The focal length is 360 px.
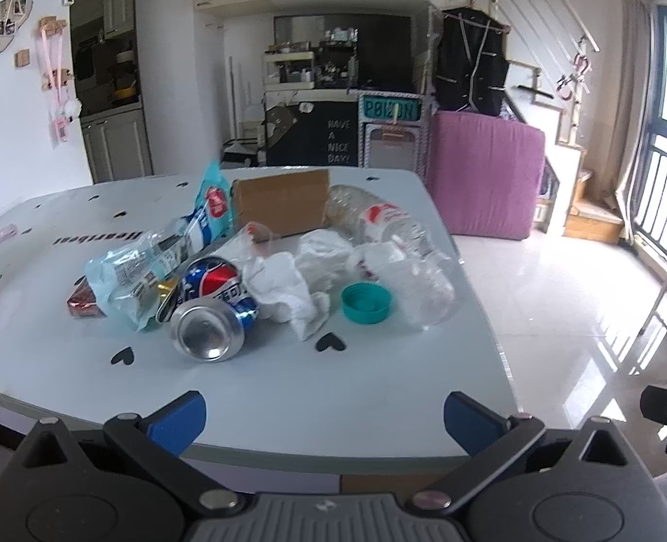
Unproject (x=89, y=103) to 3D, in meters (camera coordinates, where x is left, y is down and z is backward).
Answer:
(2.083, -1.530, -2.342)

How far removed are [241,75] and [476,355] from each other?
2.75m

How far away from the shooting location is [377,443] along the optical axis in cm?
23.2

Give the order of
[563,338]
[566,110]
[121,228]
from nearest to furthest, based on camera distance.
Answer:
[121,228], [563,338], [566,110]

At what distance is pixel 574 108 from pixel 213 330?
8.741 feet

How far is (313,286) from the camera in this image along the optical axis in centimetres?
37.0

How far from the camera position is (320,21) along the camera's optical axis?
6.934 ft

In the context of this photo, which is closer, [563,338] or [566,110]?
[563,338]

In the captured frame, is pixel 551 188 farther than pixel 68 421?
Yes

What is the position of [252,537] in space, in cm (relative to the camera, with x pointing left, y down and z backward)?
(1.4, 4.6, -4.9)

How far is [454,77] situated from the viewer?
6.049 ft

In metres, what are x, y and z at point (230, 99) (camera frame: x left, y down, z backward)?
(0.772, -1.339, -2.465)

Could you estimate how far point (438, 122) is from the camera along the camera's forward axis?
191.7 cm

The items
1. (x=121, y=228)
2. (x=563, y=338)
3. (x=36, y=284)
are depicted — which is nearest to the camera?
(x=36, y=284)

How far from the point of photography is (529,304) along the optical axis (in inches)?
64.23

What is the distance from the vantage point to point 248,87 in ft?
8.02

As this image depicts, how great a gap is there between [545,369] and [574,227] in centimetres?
161.9

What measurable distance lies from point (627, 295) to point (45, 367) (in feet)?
8.61

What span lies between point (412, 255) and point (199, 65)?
229.7 centimetres

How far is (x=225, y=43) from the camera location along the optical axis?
2242mm

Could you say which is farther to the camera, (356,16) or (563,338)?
(356,16)

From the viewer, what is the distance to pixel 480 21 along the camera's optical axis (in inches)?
64.32

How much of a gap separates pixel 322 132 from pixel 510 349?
1714 millimetres
